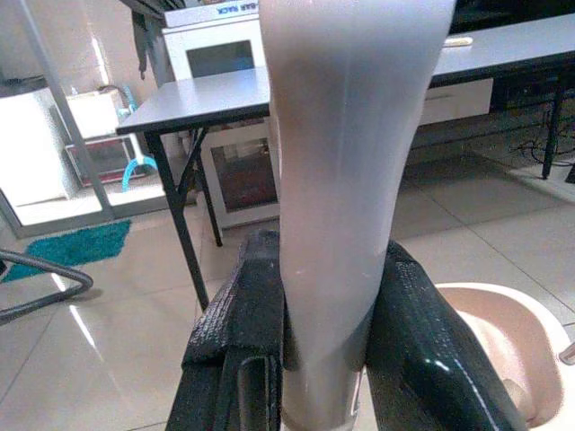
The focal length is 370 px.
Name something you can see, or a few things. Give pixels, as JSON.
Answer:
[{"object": "pale cream broom handle", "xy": [346, 180]}]

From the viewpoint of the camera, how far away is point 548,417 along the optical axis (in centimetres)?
42.7

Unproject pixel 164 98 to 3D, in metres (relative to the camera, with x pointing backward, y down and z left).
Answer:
(-0.899, -0.291, 0.311)

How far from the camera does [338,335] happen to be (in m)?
0.07

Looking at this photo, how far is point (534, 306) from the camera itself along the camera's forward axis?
0.52 m

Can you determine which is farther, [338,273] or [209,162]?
[209,162]

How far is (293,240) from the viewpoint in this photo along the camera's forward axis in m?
0.06

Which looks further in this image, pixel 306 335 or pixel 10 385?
pixel 10 385

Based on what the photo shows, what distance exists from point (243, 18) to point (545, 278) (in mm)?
1195

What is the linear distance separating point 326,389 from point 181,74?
4.172ft

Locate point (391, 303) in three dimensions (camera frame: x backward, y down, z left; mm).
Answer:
(-68, 17, -19)

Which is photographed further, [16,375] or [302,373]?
[16,375]

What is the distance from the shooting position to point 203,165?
131.5 cm

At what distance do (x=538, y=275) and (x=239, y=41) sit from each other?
1.16 meters

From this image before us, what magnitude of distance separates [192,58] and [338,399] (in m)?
1.26

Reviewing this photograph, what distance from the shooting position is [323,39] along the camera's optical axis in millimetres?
63

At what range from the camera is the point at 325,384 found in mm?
78

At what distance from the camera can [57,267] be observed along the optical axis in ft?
3.56
